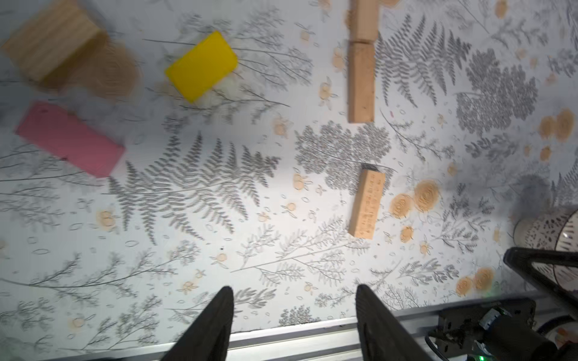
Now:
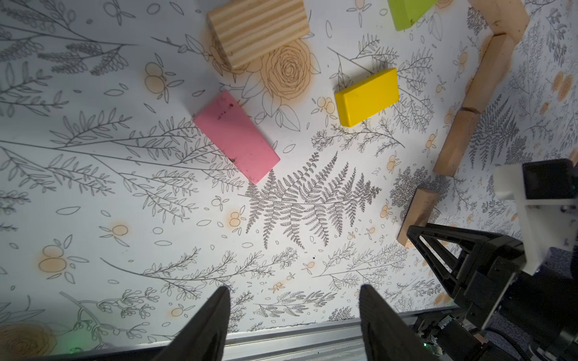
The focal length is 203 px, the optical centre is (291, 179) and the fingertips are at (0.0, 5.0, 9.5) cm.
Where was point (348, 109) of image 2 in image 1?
[179, 84]
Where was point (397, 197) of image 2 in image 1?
[310, 163]
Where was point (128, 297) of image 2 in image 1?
[23, 308]
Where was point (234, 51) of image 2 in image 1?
[30, 67]
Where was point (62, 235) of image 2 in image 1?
out of view
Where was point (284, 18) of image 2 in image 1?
[68, 27]
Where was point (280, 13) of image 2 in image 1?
[63, 24]
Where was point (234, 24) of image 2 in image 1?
[22, 47]
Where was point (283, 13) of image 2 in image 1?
[65, 24]
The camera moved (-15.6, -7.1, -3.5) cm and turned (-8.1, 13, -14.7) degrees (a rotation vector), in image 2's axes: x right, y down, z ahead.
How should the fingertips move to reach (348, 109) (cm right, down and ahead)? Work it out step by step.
Same point in image 1: (179, 84)
Lens distortion: small
Corrected for the turn = (179, 84) rotated by (8.1, -13, 14.7) degrees = (135, -14)
Shift in x = 135 - 348 = -213 px
Pixels from centre = 135 - 291 = -156 px
Depth = (focal length * move right - pixels from centre * move ahead) / shift = (203 * (-15.6) - (-156) * (-3.5)) / (-213) = (-3166.8 - 546) / (-213) = -3712.8 / (-213) = 17.4 cm
Right of the camera: about 4.9 cm
Down from the camera: about -5.6 cm
Offset = (right, down, depth) - fingertips = (4.9, -5.6, 17.4) - (0.0, 5.0, 9.5) = (4.9, -10.6, 7.9) cm
Would closing now pinch that exact spot? no
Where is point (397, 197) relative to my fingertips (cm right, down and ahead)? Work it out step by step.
Same point in image 1: (310, 163)
Lens distortion: small
Corrected for the turn = (310, 163) rotated by (8.1, -13, 14.7) degrees = (271, 133)
Shift in x = 271 - 397 = -126 px
Pixels from centre = 271 - 291 = -20 px
Depth = (focal length * move right - pixels from centre * move ahead) / shift = (203 * (-15.6) - (-20) * (-3.5)) / (-126) = (-3166.8 - 70) / (-126) = -3236.8 / (-126) = 25.7 cm
Right of the camera = (x - centre x) * depth / focal length = (397 - 291) * 25.7 / 203 = 13.4 cm
Down from the camera = (y - centre y) * depth / focal length = (197 - 179) * 25.7 / 203 = 2.3 cm
Offset = (right, down, depth) - fingertips = (13.4, 2.3, 25.7) - (0.0, 5.0, 9.5) = (13.4, -2.7, 16.2) cm
Would closing now pinch that exact spot? no
